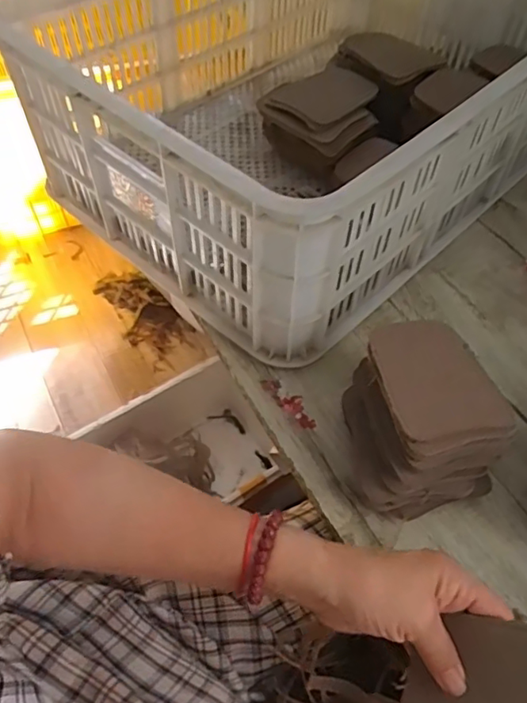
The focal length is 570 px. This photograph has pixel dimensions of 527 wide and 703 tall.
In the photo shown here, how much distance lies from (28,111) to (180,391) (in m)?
0.528

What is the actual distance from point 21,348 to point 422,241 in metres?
1.116

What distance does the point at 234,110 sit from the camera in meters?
0.854

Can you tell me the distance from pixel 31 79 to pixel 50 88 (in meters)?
0.028

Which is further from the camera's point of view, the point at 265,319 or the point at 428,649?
the point at 265,319

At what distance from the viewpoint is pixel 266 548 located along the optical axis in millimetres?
332

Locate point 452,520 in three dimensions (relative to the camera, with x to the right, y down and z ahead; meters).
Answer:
(0.159, 0.142, 0.464)

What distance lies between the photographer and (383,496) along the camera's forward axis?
436 mm

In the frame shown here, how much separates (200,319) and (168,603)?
284mm

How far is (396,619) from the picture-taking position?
314mm

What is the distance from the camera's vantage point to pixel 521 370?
0.569 m

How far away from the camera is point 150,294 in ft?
4.633

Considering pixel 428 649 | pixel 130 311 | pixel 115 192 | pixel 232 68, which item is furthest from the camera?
pixel 130 311

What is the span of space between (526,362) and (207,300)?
0.337m

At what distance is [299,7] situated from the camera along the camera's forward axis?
92.0cm

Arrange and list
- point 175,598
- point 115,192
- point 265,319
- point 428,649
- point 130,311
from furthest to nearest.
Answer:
point 130,311, point 115,192, point 265,319, point 175,598, point 428,649

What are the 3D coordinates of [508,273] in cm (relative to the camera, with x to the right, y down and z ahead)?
(28.8, -9.0, 66.3)

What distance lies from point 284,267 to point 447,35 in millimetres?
676

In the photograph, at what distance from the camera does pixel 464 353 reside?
0.465 meters

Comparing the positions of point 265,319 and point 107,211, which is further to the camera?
point 107,211

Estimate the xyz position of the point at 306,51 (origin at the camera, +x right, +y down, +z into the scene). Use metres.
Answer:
(0.072, -0.494, 0.971)

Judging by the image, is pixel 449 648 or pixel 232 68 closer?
pixel 449 648

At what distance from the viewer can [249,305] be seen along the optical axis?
0.528 m
